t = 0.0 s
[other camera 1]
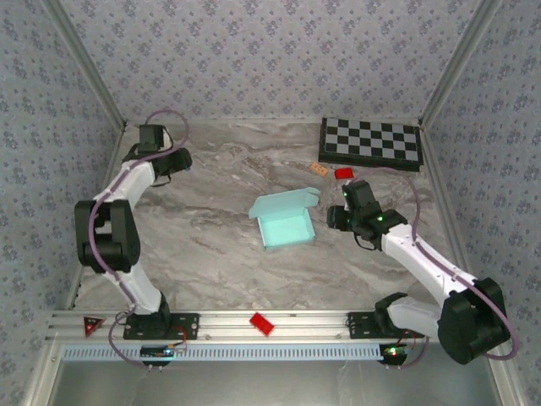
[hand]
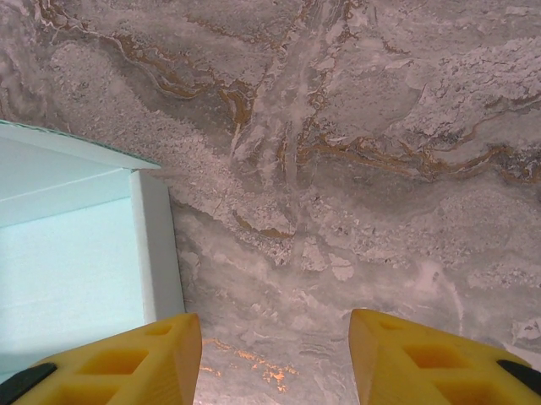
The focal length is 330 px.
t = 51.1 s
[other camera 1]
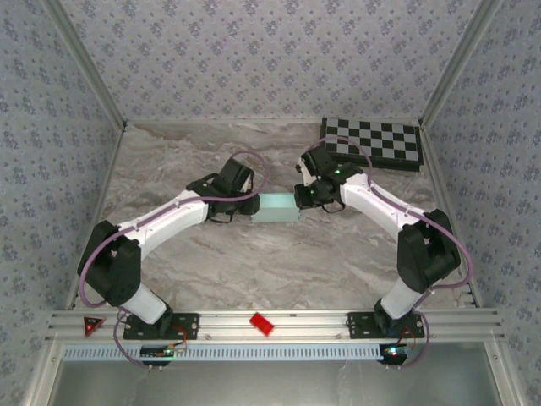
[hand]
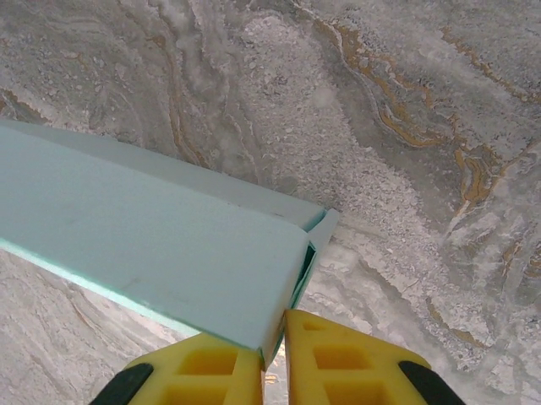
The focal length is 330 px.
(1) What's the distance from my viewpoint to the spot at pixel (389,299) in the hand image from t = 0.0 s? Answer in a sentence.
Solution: The image puts the spot at pixel (389,299) in the hand image from t = 0.0 s at a depth of 18 centimeters.
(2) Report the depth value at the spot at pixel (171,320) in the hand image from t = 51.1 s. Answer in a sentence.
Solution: Judging by eye, the spot at pixel (171,320) in the hand image from t = 51.1 s is 7 centimeters from the camera.
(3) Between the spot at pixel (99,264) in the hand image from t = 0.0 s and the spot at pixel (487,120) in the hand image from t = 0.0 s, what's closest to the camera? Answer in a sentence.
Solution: For the spot at pixel (99,264) in the hand image from t = 0.0 s versus the spot at pixel (487,120) in the hand image from t = 0.0 s, closer to the camera is the spot at pixel (487,120) in the hand image from t = 0.0 s.
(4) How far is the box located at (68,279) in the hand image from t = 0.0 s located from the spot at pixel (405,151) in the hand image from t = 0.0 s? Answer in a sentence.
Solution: Between the box located at (68,279) in the hand image from t = 0.0 s and the spot at pixel (405,151) in the hand image from t = 0.0 s, the distance is 23 centimeters.
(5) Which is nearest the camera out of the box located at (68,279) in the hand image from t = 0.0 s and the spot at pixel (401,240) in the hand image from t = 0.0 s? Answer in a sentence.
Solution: When the box located at (68,279) in the hand image from t = 0.0 s and the spot at pixel (401,240) in the hand image from t = 0.0 s are compared by distance to the camera, the closer is the spot at pixel (401,240) in the hand image from t = 0.0 s.
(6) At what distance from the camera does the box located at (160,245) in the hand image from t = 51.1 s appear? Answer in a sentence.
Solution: Looking through the camera, the box located at (160,245) in the hand image from t = 51.1 s is about 8 centimeters away.
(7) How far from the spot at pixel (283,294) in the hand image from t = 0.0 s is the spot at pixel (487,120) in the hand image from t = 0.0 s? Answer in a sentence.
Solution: The Euclidean distance from the spot at pixel (487,120) in the hand image from t = 0.0 s to the spot at pixel (283,294) in the hand image from t = 0.0 s measures 15 centimeters.
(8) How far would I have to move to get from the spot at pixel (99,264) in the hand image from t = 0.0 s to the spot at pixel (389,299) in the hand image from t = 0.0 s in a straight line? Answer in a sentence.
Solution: The distance from the spot at pixel (99,264) in the hand image from t = 0.0 s to the spot at pixel (389,299) in the hand image from t = 0.0 s is 18 centimeters.
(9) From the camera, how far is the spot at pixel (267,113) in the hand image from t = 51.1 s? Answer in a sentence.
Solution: The spot at pixel (267,113) in the hand image from t = 51.1 s appears at a camera distance of 20 centimeters.
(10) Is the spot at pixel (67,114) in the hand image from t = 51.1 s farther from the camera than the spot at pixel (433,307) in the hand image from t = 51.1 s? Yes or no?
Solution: Yes
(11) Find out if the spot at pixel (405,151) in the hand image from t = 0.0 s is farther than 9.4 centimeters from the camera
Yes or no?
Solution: Yes
